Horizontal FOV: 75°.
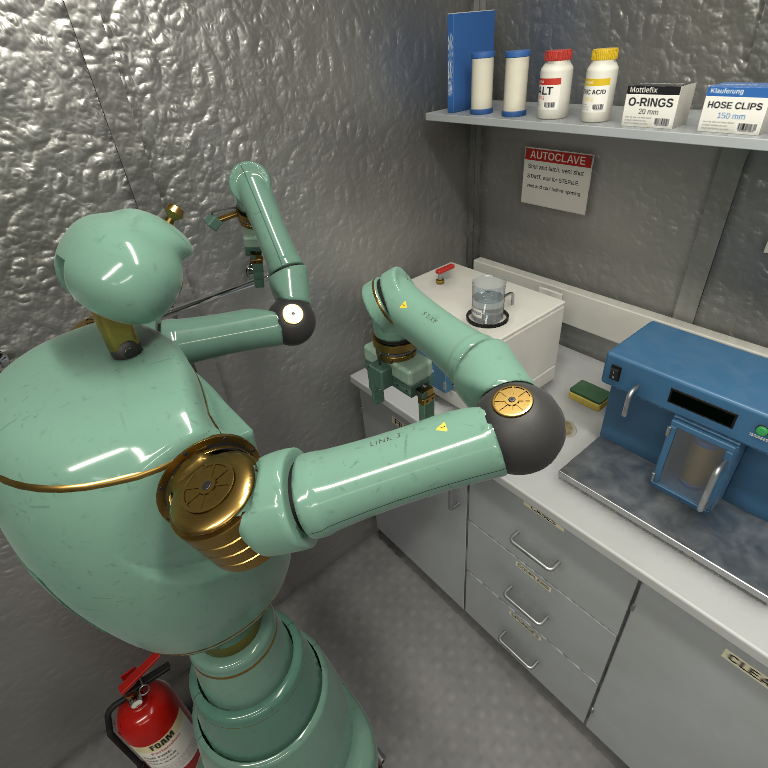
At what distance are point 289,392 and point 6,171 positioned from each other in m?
0.831

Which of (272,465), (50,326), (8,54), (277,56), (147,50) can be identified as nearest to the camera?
(272,465)

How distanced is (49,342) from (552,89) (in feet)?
3.532

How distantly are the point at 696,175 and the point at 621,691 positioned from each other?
4.054ft

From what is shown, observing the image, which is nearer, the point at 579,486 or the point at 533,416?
the point at 533,416

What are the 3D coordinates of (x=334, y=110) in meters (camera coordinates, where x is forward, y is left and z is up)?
(1.218, 0.122, 0.672)

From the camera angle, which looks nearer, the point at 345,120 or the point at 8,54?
the point at 8,54

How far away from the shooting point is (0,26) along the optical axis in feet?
2.620

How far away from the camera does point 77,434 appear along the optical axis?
513mm

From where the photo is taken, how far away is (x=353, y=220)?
4.549ft

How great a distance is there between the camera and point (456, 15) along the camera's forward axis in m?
1.177

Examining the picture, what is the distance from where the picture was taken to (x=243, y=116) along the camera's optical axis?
1.090 metres

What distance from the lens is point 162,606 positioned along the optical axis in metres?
0.603

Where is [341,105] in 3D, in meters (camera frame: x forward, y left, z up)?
(1.224, 0.105, 0.687)

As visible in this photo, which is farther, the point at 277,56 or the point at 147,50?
the point at 277,56

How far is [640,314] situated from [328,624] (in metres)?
1.466

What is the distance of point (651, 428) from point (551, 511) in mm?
291

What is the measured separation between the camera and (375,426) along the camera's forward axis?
1.636 m

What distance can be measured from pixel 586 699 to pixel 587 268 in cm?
119.9

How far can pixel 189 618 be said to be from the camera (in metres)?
0.644

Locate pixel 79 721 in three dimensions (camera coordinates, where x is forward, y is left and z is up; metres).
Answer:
(1.500, 0.921, -1.021)

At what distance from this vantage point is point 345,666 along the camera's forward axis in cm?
168.3

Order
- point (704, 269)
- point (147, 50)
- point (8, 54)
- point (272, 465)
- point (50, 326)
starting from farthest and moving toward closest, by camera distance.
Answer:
point (704, 269)
point (50, 326)
point (147, 50)
point (8, 54)
point (272, 465)
